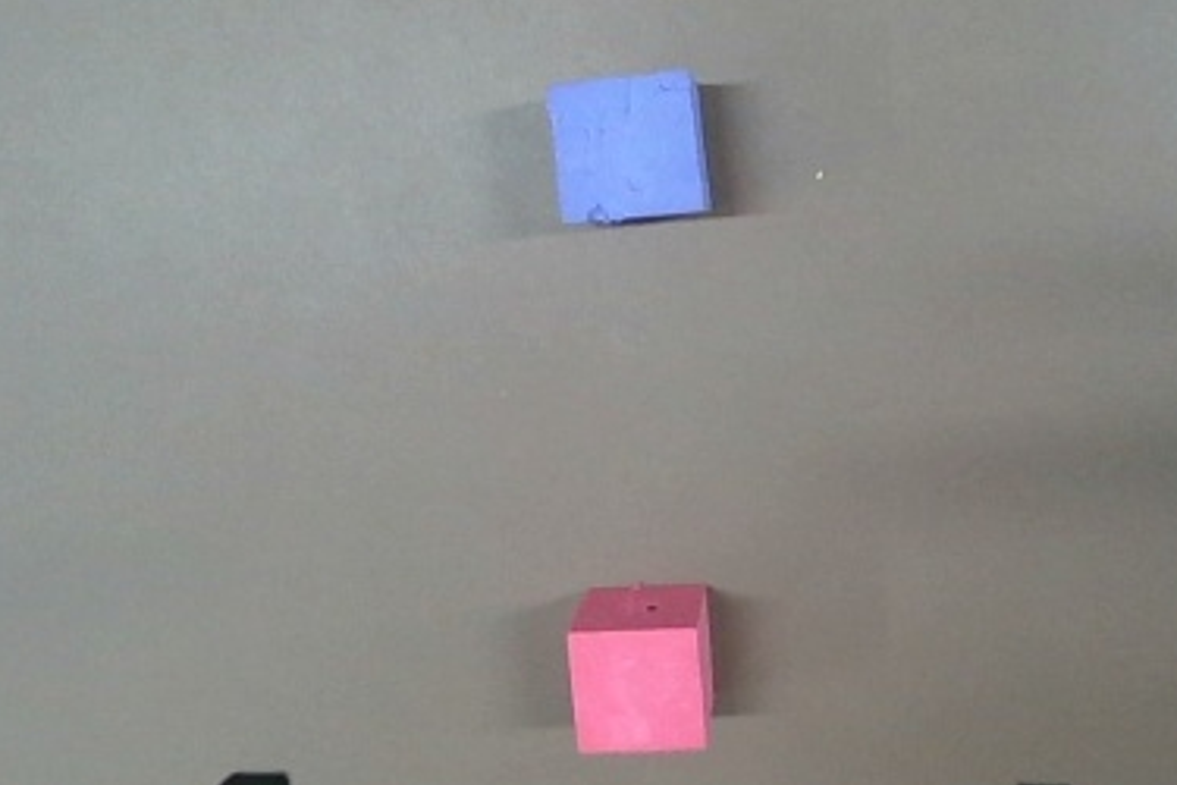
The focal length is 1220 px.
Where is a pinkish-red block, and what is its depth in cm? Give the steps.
Position in the image: (641, 676)
Edge pixels: (640, 585), (640, 748)
Size in pixels = 748 − 585 = 163 px
Real size ≈ 7.9 cm
Distance = focal length × real size / size in pixels = 1220 × 7.9 / 163 = 59.1 cm
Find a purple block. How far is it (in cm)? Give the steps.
Position in the image: (629, 130)
Edge pixels: (557, 155), (701, 141)
Size in pixels = √((701 − 557)² + (155 − 141)²) = 145 px
Real size ≈ 6.1 cm
Distance = focal length × real size / size in pixels = 1220 × 6.1 / 145 = 51.3 cm
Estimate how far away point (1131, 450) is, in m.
0.585
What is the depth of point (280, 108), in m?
0.570
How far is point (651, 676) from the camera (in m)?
0.552
